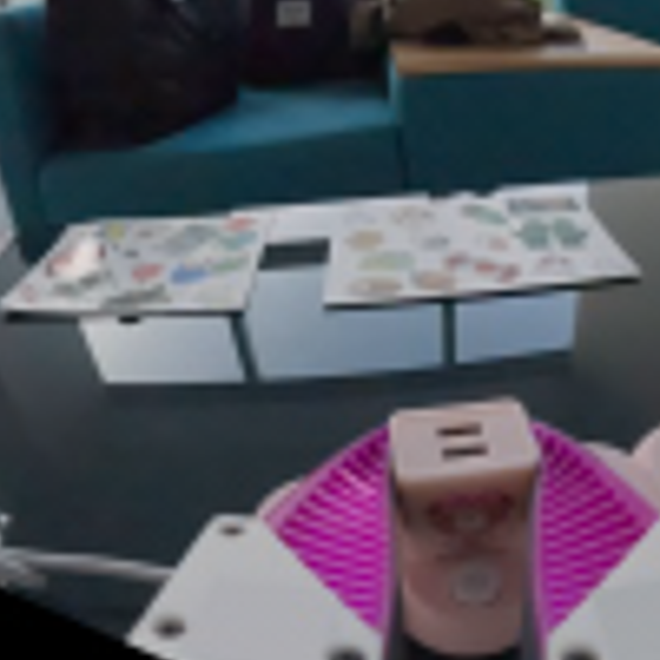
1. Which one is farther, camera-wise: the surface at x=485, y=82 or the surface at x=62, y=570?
The surface at x=485, y=82 is deeper.
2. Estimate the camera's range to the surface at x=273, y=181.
About 82.2 cm from the camera.
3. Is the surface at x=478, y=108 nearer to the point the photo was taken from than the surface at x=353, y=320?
no
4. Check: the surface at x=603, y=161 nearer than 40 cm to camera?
no
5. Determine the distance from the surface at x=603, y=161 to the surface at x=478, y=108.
Close to 21.4 cm.
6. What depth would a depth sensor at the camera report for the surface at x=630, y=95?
I'd say 69.8 cm.
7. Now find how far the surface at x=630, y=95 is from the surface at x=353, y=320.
Roughly 62.7 cm.
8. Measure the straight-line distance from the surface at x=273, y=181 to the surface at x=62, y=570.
Roughly 68.7 cm.
